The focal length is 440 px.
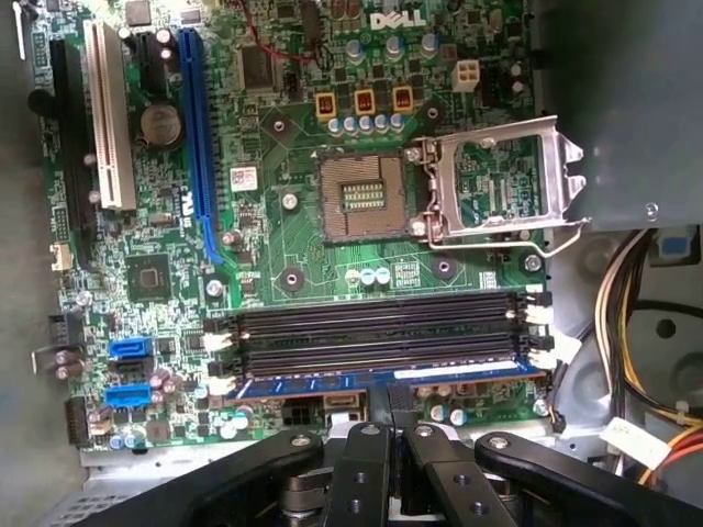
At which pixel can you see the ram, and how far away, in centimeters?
(379,381), 18.0 centimeters

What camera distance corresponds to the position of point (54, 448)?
210 millimetres

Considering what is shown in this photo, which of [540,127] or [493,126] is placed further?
[493,126]

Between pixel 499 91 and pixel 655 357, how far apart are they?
15.8 centimetres

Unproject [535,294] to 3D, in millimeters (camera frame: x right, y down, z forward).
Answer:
(83, 12, 197)

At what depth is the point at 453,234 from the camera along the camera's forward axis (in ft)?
0.666

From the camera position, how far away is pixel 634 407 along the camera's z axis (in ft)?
0.716

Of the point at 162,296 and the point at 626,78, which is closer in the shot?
the point at 626,78

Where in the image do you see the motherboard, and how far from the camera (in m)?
[285,219], 0.214 m

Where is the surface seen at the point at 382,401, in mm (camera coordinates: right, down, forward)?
(11, 48, 158)

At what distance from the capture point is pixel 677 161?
0.132 metres

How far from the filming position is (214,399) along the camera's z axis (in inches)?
8.53

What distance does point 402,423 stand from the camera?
13.9 cm

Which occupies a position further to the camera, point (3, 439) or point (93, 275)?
point (93, 275)

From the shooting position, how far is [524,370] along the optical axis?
7.27 inches

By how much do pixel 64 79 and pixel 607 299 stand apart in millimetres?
281

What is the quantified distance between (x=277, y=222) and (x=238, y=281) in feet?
0.115

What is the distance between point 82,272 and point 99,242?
0.018 metres

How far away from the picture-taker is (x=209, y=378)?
7.96 inches
